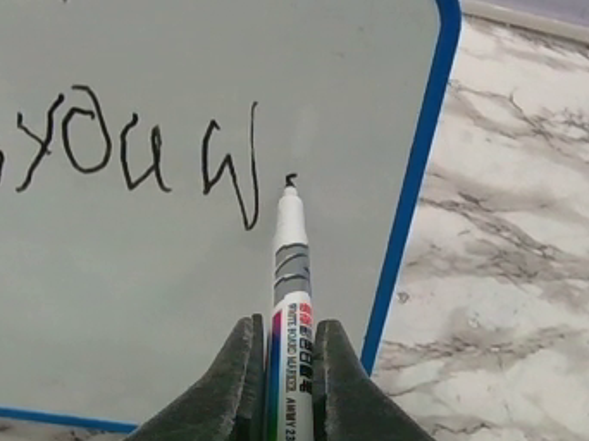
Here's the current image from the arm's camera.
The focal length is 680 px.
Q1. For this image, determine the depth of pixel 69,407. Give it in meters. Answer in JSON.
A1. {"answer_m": 0.289}

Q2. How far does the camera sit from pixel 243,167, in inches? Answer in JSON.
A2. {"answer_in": 8.6}

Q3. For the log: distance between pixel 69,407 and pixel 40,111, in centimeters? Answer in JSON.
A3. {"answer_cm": 13.8}

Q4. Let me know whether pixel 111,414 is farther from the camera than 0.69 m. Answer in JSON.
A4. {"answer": false}

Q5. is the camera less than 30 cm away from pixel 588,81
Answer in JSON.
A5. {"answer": false}

